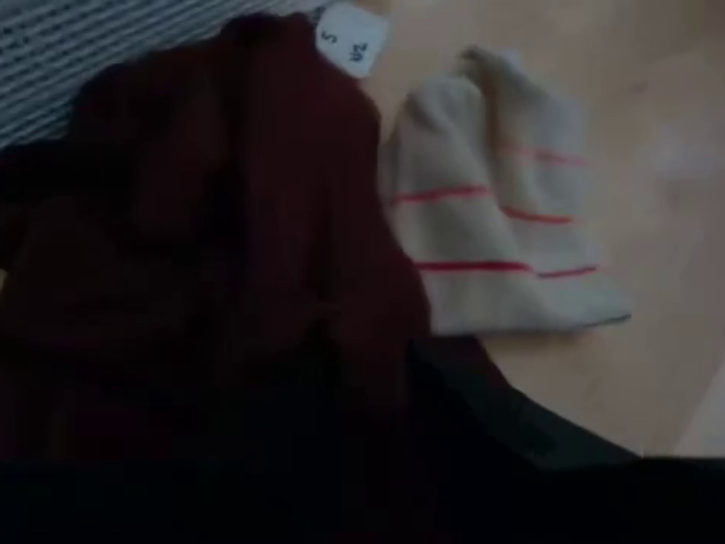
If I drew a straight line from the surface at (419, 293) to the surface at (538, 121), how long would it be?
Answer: 8.6 cm
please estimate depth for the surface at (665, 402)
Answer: 16.6 cm
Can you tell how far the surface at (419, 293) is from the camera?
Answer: 12.3 cm
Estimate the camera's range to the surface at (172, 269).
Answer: 11.6 cm
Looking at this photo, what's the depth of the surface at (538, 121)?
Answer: 17.0 cm
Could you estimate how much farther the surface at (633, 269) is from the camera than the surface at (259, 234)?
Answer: 7.9 cm
